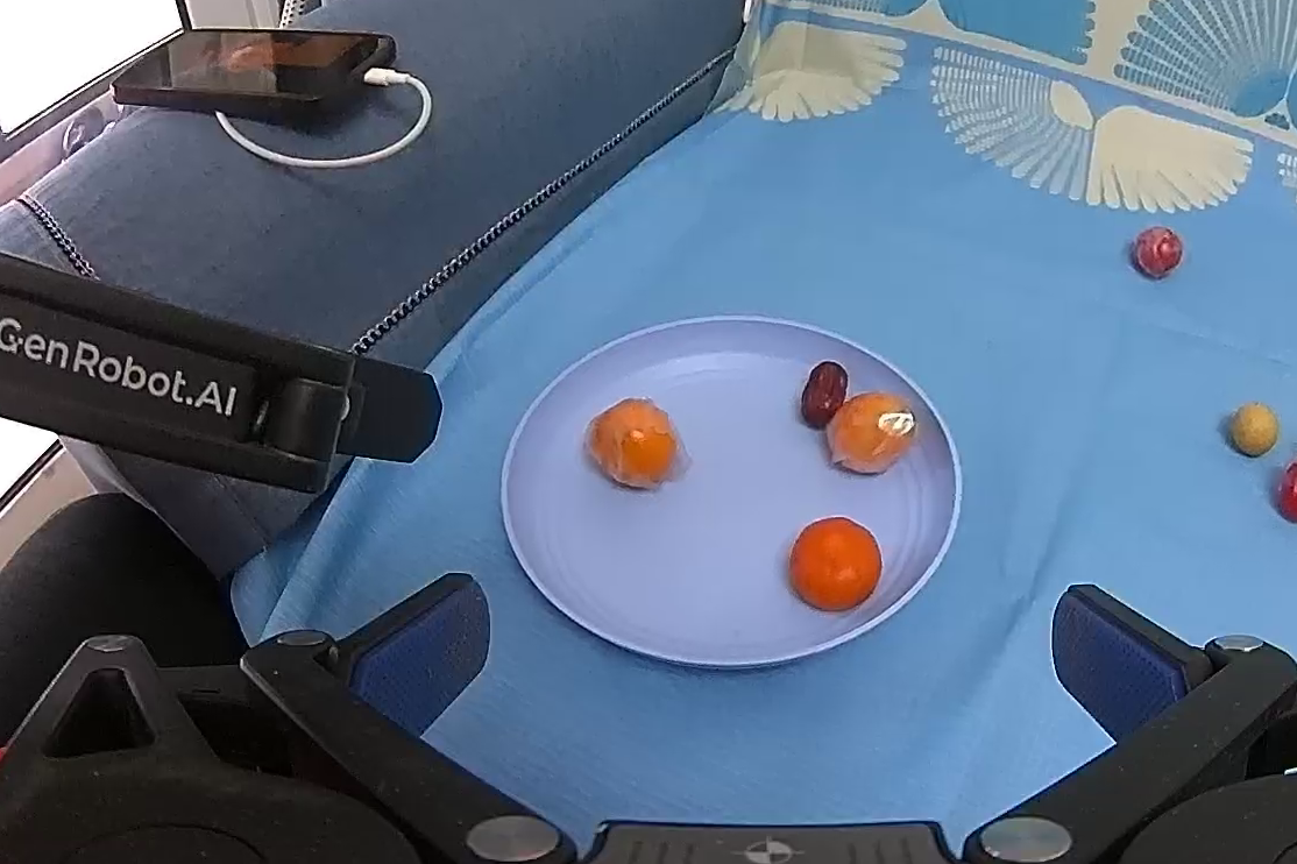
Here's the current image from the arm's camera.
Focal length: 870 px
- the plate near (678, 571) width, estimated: 19.3 centimetres
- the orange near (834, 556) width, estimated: 3.6 centimetres
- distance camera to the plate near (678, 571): 35.2 centimetres
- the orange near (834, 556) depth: 33.0 centimetres
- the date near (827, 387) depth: 41.0 centimetres
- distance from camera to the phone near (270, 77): 35.4 centimetres
